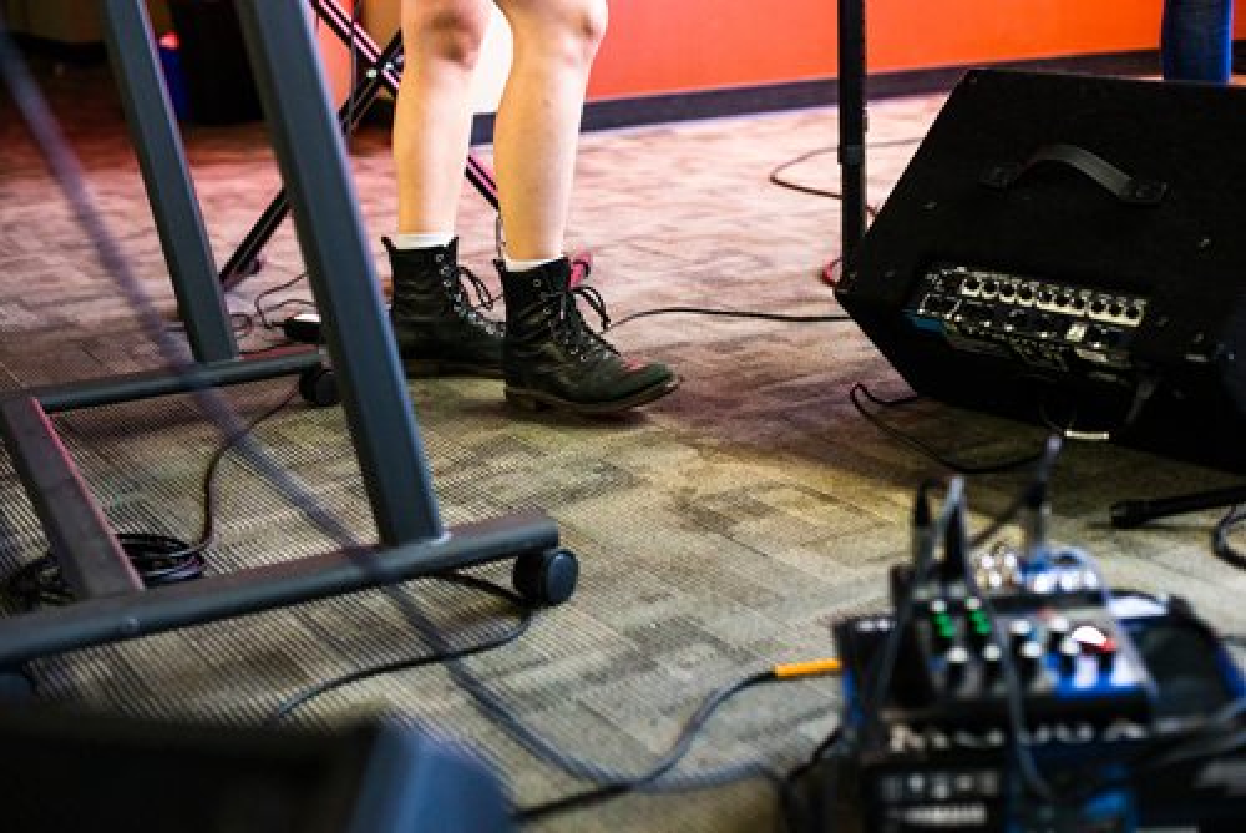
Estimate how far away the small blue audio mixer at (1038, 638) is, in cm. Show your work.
Opposite edges: (896, 671), (1148, 671)
Real size: about 13.0 cm
Size in pixels = 1148 - 896 = 252 px
Focal length: about 1680 px
Distance = focal length * real size / size in pixels = 1680 * 13.0 / 252 = 86.7 cm
